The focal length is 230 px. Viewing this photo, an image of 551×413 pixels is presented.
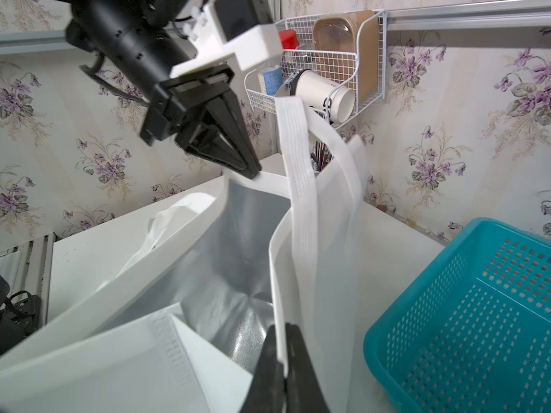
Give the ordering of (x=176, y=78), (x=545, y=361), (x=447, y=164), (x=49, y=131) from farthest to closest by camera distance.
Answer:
(x=49, y=131), (x=447, y=164), (x=545, y=361), (x=176, y=78)

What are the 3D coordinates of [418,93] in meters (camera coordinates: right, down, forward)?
(0.302, -0.223, 0.481)

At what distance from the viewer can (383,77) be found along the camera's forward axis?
19.44 inches

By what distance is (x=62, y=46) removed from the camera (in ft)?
1.535

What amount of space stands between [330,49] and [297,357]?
550mm

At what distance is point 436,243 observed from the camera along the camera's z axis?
50.2 centimetres

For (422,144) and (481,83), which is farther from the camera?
(422,144)

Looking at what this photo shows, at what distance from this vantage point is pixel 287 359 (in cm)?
7.3

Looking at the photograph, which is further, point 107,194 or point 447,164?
point 107,194

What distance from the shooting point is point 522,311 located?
0.376m

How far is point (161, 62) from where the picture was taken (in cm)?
20.6

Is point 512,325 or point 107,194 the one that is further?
point 107,194

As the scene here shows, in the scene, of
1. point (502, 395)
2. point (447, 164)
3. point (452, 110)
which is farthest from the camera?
point (447, 164)

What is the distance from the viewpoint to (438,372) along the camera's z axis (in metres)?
0.321

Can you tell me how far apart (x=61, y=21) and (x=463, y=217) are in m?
0.925

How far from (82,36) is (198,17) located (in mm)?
116

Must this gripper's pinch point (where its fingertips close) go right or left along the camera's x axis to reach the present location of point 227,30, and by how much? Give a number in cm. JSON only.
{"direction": "left", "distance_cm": 3.8}

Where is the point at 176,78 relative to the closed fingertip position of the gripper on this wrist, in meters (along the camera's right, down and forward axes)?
(-0.084, -0.148, 0.096)

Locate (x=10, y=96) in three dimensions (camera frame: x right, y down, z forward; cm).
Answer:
(-54.7, -21.2, 48.9)

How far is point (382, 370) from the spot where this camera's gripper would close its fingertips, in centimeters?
21.1

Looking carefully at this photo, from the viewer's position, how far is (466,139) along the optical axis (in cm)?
44.2

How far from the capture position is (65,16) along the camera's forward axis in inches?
19.05

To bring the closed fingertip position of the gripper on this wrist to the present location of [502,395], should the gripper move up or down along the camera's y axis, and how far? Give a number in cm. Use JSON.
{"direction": "down", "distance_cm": 18.0}

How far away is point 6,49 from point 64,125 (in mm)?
152

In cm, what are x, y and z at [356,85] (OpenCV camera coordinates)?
(16.1, -22.2, 45.2)

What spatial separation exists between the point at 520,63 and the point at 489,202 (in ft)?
0.739
